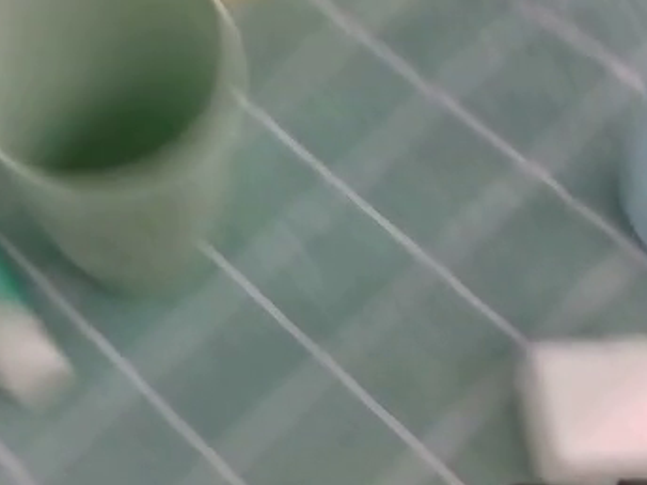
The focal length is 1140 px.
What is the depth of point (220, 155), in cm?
32.2
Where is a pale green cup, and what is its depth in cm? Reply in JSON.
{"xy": [98, 83], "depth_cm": 36.7}
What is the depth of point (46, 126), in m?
0.364
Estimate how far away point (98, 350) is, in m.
0.382
